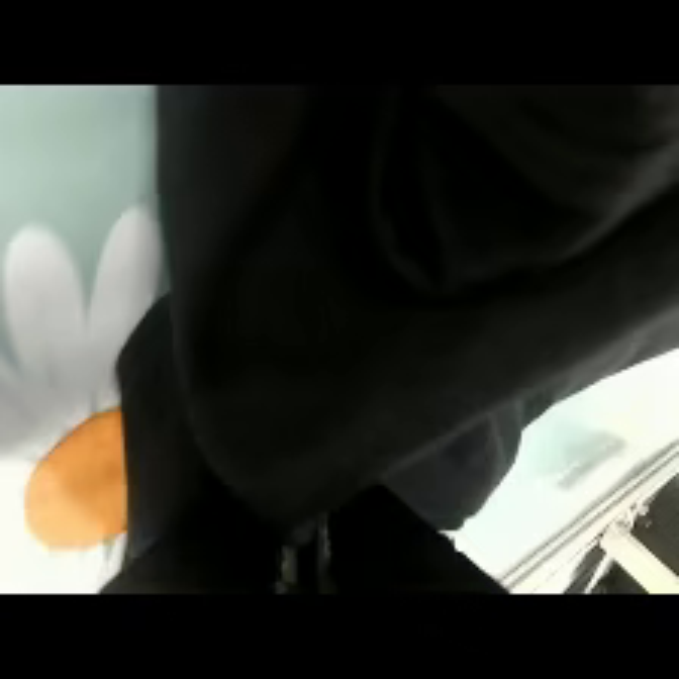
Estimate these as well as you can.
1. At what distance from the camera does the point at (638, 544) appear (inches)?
It's 21.8 inches away.
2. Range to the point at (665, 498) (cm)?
Depth: 62.0 centimetres.
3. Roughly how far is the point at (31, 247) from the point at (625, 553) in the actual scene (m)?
~0.538 metres
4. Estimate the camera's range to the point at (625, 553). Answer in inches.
Depth: 21.7 inches.
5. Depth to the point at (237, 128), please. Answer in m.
About 0.134 metres from the camera.
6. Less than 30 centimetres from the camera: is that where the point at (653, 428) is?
No
